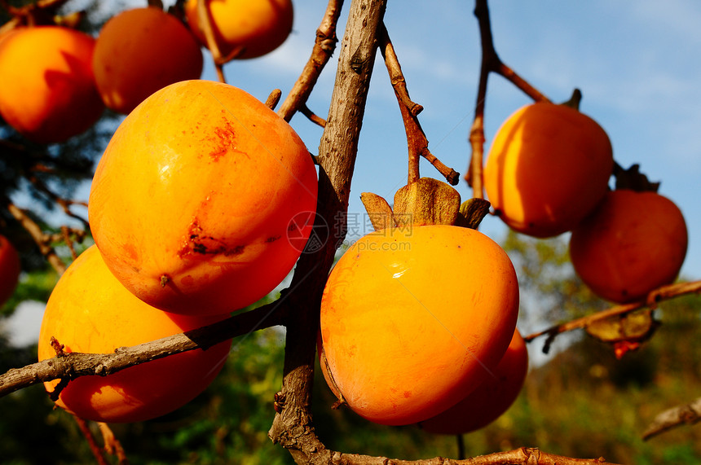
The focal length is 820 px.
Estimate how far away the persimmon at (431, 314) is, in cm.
28.2
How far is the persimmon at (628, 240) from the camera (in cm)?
45.7
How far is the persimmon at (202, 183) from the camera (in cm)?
26.9
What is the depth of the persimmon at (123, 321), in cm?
30.8
